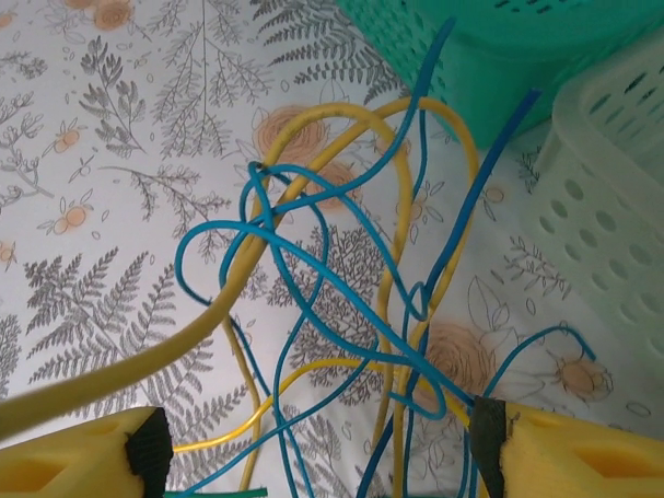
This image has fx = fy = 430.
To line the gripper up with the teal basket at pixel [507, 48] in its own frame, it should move 5 centimeters right and 8 centimeters up.
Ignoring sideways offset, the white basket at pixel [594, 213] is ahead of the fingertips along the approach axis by 7 centimeters.
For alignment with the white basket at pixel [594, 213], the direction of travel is right.
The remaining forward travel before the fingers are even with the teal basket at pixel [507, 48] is 5 centimeters.
